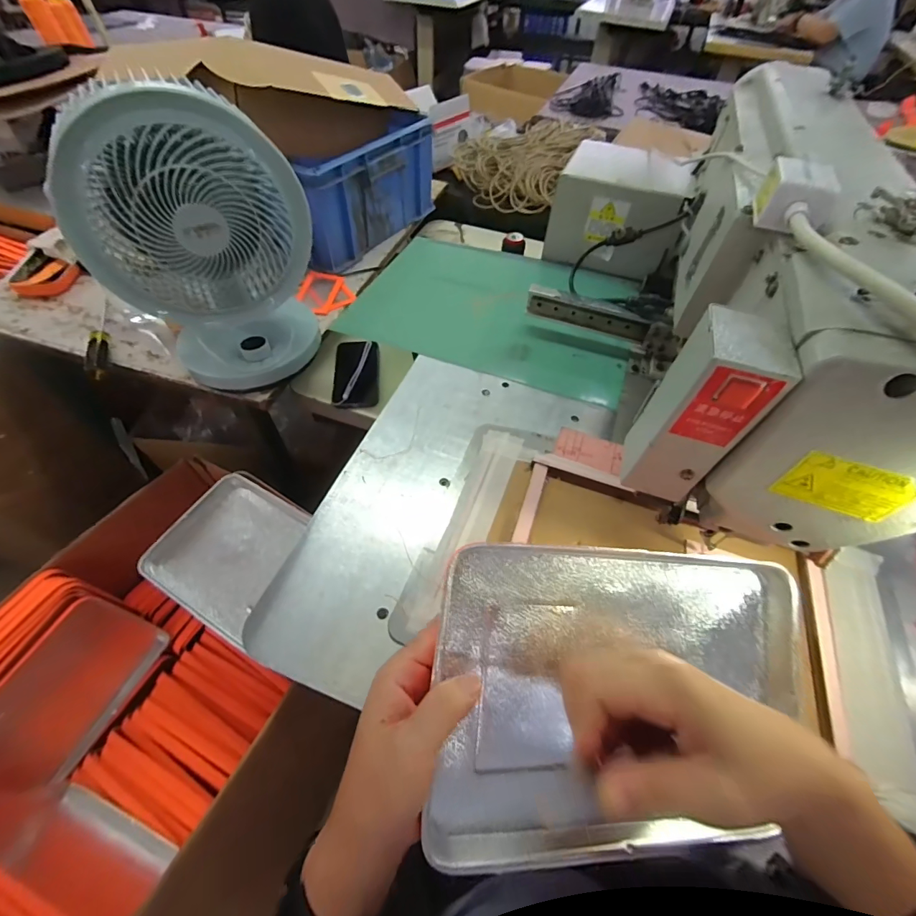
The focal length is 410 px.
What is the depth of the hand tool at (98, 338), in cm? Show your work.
Opposite edges: (103, 301), (103, 375)
True span parallel to the image plane ~ 11.4 cm
Span in the image = 375 - 301 = 74 px
Distance = focal length * true span / span in the image = 410 * 11.4 / 74 = 63.2 cm
